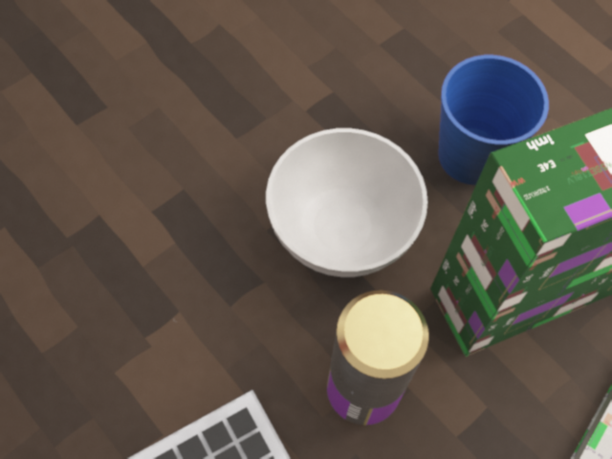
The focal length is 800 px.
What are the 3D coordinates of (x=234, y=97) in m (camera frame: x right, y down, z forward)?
(-0.061, -0.114, 0.690)

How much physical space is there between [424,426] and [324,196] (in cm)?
19.5

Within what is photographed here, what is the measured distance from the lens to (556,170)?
43.0 centimetres

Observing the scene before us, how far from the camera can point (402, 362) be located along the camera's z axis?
1.489 feet

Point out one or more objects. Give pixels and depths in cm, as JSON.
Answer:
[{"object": "cup", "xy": [487, 112], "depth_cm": 65.8}, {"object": "bowl", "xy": [346, 202], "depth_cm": 64.4}, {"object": "can", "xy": [375, 356], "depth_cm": 45.5}]

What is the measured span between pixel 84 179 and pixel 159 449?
0.23 metres

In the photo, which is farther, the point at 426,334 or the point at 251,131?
the point at 251,131

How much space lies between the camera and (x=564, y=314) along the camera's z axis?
60.8cm

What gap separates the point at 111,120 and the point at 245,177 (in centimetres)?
12.6

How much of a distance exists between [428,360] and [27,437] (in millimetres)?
291

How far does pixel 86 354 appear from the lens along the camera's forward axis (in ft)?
1.93

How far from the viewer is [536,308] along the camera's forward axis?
0.55 meters

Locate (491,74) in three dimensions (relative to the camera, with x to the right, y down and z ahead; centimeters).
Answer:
(14.4, -12.1, 62.4)

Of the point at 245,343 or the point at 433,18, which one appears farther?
the point at 433,18

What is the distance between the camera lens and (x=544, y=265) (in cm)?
45.2

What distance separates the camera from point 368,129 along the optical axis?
67.9 cm

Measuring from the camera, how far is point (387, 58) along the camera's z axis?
711mm

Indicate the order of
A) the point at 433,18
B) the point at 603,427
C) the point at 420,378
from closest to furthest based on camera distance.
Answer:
the point at 603,427
the point at 420,378
the point at 433,18
